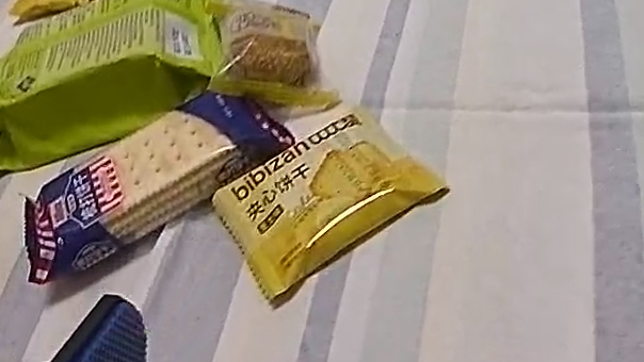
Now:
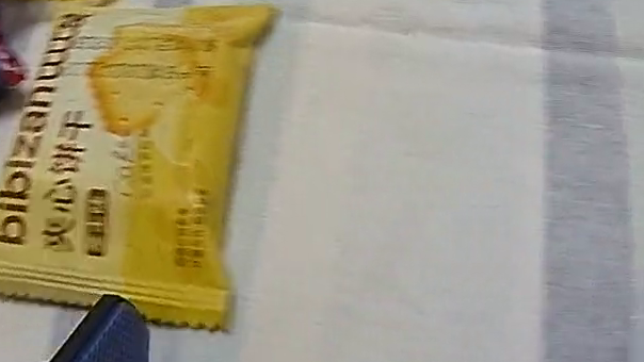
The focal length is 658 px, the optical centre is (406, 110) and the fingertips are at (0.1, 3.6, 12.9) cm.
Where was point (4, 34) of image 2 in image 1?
[274, 124]
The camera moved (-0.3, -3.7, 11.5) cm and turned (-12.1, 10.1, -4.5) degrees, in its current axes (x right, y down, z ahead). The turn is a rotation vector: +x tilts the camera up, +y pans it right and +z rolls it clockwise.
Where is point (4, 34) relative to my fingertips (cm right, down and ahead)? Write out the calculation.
In image 1: (274, 124)
Lens distortion: too large to triangulate
Estimated depth: about 14.1 cm
Right of the camera: about -10.0 cm
Down from the camera: about -1.9 cm
Offset = (right, down, depth) - fingertips = (-10.0, -1.9, 14.1) - (0.1, 3.6, 12.9) = (-10.1, -5.5, 1.2) cm
Between the fingers? no
